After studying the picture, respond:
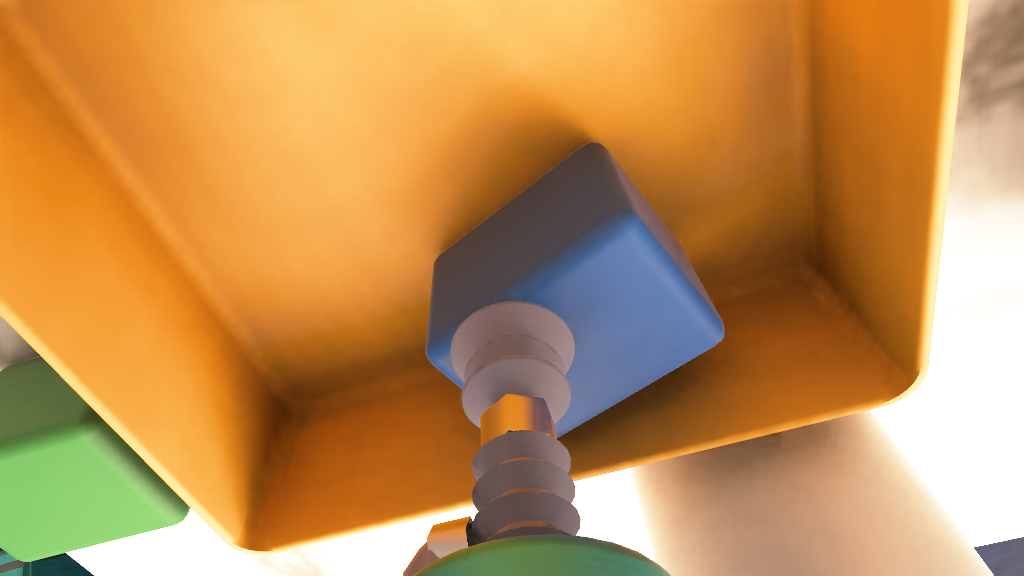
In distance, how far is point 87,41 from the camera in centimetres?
12.5

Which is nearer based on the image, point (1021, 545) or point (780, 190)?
point (780, 190)

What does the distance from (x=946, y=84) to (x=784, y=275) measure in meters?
0.080

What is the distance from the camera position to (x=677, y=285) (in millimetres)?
118

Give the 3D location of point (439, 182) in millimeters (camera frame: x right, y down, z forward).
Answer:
(-17, -25, 147)

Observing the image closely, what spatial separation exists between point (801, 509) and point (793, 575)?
0.047ft

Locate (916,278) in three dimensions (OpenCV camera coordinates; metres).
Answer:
(0.075, -0.002, 0.115)

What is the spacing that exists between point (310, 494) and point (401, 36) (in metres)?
0.112

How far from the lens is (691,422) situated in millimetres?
139

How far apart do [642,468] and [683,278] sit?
0.074m

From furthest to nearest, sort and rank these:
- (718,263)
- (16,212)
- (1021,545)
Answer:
(1021,545)
(718,263)
(16,212)

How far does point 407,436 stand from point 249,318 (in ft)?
0.174

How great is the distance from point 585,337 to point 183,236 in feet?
0.334

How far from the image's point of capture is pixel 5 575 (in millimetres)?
613

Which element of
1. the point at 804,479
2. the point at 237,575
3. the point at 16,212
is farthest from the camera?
the point at 237,575

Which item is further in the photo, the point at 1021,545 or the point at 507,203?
the point at 1021,545

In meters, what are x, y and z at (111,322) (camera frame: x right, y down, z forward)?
(-0.082, 0.007, 0.126)

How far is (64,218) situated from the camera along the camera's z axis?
0.401ft

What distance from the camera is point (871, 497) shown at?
0.424 ft

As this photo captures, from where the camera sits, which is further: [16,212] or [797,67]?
[797,67]

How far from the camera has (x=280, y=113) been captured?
0.446ft

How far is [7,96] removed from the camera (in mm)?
117

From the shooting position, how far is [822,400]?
0.439 feet
